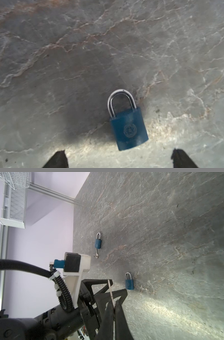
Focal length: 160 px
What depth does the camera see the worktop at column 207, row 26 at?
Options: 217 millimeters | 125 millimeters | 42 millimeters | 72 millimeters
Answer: 125 millimeters
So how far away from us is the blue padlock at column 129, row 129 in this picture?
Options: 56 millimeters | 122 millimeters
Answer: 122 millimeters
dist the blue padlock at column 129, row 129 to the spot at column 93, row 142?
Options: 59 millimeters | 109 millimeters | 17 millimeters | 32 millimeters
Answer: 32 millimeters
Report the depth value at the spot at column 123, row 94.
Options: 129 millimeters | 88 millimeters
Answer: 129 millimeters
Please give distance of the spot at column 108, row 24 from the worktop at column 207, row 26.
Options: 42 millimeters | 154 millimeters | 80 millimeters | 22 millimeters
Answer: 80 millimeters
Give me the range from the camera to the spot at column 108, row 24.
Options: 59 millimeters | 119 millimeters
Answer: 119 millimeters
